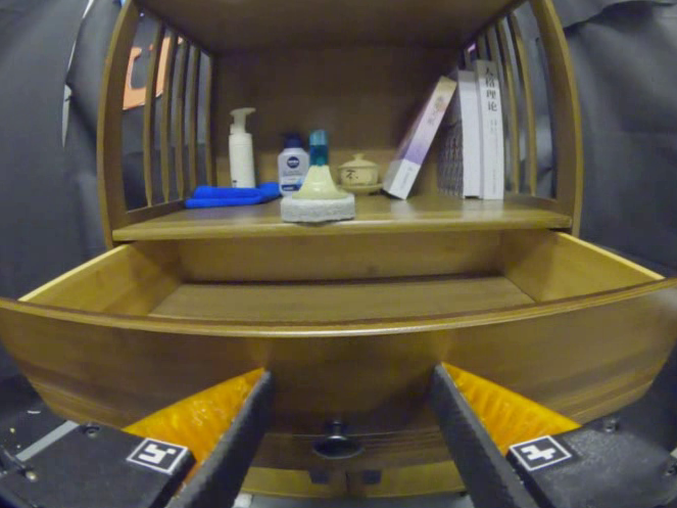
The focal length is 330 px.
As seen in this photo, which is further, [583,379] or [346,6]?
[346,6]

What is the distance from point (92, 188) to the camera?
88.0cm

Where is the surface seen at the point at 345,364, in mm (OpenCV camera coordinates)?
(3, 56, 137)

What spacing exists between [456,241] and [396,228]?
0.176 meters

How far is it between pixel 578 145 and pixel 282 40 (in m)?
0.551

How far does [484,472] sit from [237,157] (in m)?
0.590

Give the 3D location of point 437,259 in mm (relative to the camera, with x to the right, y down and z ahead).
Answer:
(140, 9, 453)

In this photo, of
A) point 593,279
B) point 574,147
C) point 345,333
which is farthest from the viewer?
point 574,147

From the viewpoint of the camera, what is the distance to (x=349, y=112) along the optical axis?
58.5 cm

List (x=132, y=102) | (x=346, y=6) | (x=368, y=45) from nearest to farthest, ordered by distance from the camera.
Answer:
1. (x=346, y=6)
2. (x=368, y=45)
3. (x=132, y=102)

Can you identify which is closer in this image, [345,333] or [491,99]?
[345,333]

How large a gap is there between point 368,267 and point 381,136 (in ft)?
1.046

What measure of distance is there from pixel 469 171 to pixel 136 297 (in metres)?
0.504

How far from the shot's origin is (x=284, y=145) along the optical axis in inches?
22.96

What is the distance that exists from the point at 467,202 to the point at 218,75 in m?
0.568

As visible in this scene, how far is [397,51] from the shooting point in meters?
0.535

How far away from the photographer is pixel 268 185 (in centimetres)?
61.2

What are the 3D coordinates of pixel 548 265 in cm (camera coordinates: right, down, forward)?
(24.1, 1.7, 32.3)

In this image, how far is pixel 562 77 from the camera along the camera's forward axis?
0.256 metres

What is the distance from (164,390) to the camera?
0.473 feet

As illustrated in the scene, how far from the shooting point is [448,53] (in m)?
0.529

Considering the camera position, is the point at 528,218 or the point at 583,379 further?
the point at 528,218

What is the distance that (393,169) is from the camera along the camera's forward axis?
0.539 m
